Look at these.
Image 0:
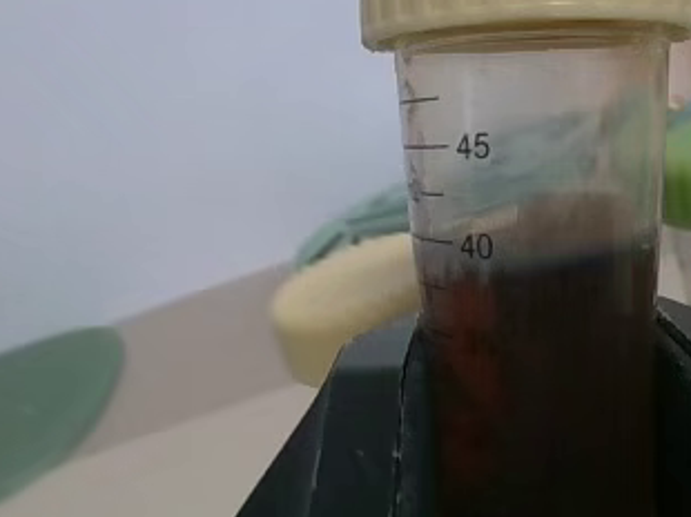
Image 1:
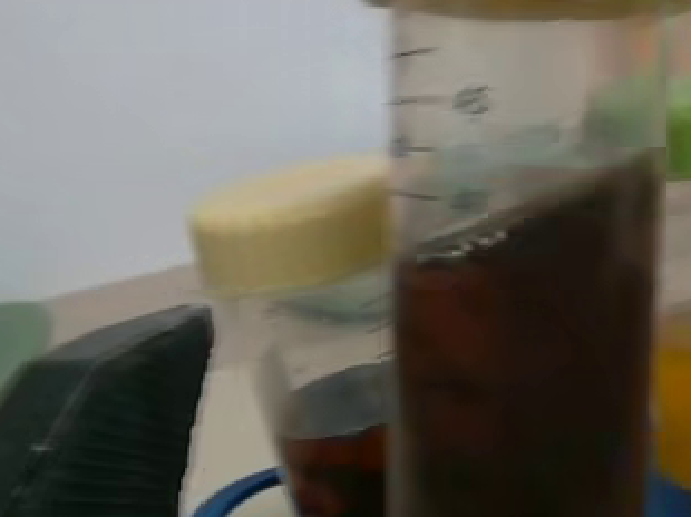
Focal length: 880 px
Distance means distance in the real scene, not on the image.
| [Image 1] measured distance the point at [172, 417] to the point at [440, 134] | 0.04m |
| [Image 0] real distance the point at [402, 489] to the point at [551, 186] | 0.03m |
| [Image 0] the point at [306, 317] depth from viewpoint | 0.14m |
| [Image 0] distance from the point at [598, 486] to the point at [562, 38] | 0.04m |
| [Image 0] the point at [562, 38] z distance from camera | 0.07m |
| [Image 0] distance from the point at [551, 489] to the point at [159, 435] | 0.35m |
